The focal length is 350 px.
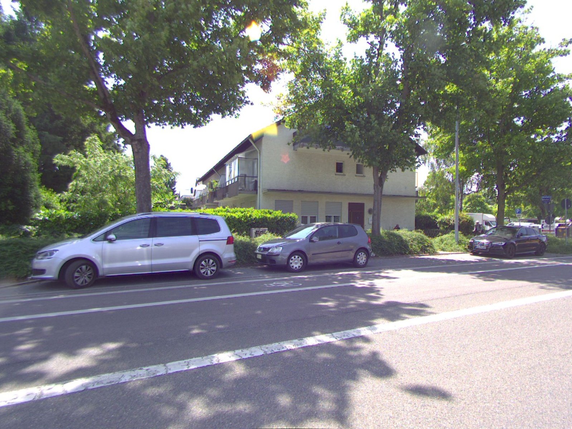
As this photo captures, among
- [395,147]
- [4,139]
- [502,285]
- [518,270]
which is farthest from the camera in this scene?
[395,147]

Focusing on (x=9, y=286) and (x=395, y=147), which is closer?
(x=9, y=286)

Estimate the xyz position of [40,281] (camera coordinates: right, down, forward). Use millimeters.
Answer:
(-5833, 1527, 8501)

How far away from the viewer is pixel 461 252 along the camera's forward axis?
16.7m

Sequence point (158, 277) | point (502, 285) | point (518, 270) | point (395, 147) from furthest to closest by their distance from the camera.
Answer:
point (395, 147)
point (518, 270)
point (158, 277)
point (502, 285)

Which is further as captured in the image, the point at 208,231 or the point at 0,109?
the point at 0,109

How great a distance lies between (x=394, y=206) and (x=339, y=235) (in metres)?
15.7

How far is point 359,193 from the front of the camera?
23928mm

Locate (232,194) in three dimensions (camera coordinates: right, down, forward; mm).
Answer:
(-4060, -1438, 26741)

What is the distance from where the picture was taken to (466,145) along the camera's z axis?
2172 cm

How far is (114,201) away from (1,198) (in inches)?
157

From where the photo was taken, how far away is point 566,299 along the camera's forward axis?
6.41 m

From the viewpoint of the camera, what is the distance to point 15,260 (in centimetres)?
926

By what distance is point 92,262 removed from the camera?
8.14 meters

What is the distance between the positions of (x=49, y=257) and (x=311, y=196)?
1732 cm

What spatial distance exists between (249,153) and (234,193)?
2950 millimetres

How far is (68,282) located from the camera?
7.91 m

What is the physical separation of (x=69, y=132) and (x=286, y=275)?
77.5 feet

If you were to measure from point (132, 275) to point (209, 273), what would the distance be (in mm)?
2058

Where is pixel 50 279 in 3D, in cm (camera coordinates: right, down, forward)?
(-575, 153, 873)

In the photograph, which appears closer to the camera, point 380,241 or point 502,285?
point 502,285

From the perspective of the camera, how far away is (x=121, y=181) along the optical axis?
48.8 feet

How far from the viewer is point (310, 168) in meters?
23.5
